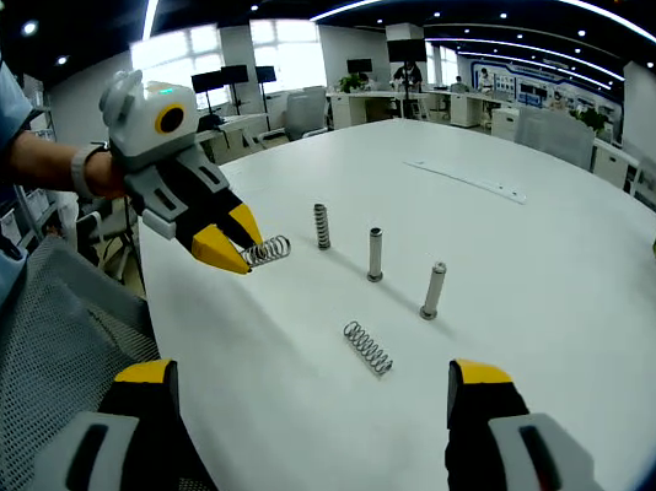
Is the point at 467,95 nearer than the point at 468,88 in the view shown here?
Yes

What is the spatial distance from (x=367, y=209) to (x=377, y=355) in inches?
10.18

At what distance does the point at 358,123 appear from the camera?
3.720 meters

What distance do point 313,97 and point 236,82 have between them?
2.421 metres

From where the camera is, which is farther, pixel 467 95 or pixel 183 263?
pixel 467 95

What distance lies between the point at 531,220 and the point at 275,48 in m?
5.406

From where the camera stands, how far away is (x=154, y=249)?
366mm

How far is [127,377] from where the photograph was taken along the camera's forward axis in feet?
0.225

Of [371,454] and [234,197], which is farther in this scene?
[234,197]

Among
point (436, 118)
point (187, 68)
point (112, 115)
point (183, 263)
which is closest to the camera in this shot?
point (112, 115)

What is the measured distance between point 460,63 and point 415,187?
8.333 m

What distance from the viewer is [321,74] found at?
465.0 cm

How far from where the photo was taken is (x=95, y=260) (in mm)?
1370

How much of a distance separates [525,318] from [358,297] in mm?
183

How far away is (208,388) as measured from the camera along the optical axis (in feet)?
0.586

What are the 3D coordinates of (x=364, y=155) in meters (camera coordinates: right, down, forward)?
(0.097, -0.238, 0.649)

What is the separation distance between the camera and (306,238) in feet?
1.156

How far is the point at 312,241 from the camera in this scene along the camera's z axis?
34.7 cm

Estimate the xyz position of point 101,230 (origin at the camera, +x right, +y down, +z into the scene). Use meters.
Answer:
(-1.613, -0.104, 1.314)

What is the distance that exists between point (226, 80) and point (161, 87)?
4.576 metres

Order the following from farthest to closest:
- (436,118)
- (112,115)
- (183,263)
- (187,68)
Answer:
(436,118) → (187,68) → (183,263) → (112,115)

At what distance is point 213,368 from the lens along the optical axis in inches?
7.70

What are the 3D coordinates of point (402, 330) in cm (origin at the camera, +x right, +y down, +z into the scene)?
(6.8, 7.7, 21.8)
